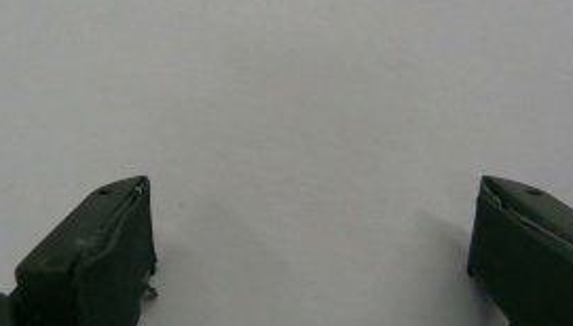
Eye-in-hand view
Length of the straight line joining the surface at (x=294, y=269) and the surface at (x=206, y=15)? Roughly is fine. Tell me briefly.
Estimated: 88 mm.

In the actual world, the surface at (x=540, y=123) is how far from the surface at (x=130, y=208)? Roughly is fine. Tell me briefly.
About 115 mm.

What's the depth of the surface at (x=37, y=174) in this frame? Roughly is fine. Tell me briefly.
The depth is 118 mm.

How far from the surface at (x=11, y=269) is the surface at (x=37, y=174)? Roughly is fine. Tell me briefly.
Around 26 mm, point to point.

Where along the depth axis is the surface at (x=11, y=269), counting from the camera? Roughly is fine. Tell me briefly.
The camera is 106 mm from the surface at (x=11, y=269).

